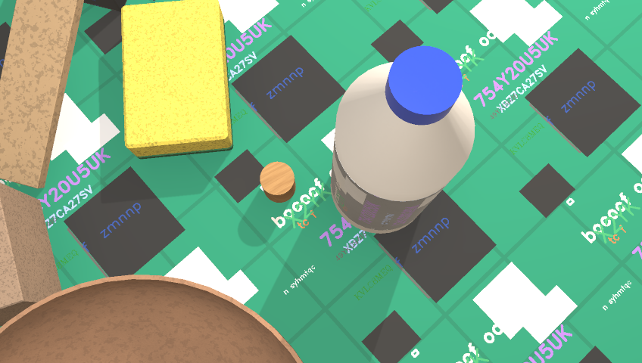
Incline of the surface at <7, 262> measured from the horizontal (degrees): 0
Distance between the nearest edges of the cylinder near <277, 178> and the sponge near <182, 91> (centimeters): 3.3
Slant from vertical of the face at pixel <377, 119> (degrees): 30
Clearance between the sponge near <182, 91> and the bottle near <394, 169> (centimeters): 7.4
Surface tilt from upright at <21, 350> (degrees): 18
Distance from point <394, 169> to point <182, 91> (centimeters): 19.2
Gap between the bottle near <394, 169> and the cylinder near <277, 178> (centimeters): 2.5
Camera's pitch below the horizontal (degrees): 77
